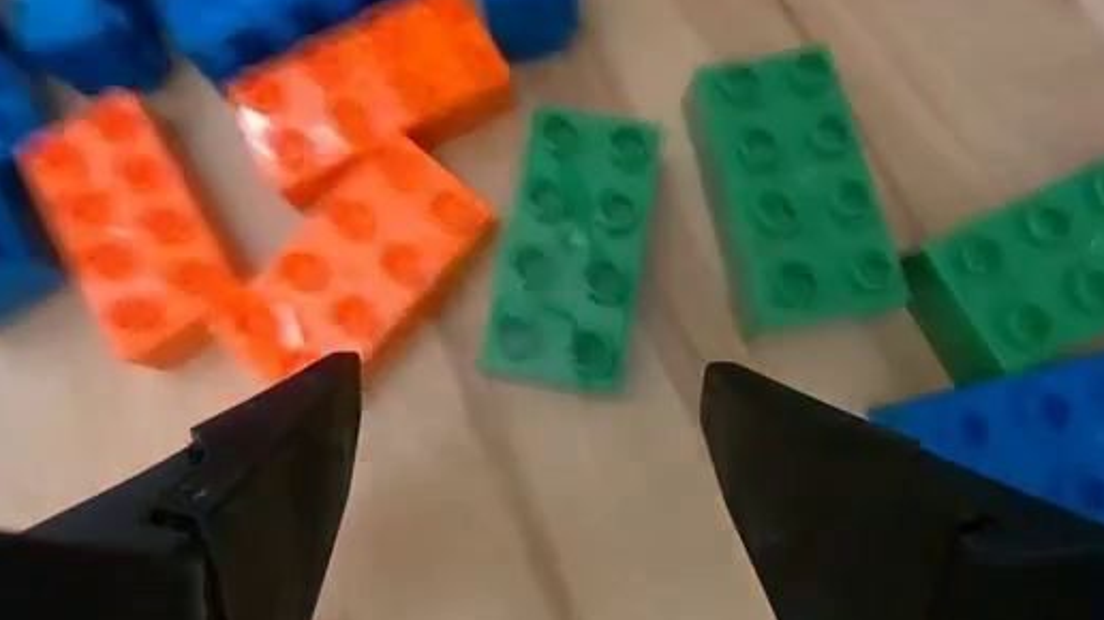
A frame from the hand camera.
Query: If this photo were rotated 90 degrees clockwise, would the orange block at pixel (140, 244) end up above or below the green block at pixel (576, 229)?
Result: above
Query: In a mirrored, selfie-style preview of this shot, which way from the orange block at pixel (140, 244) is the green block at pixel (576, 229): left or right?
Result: left
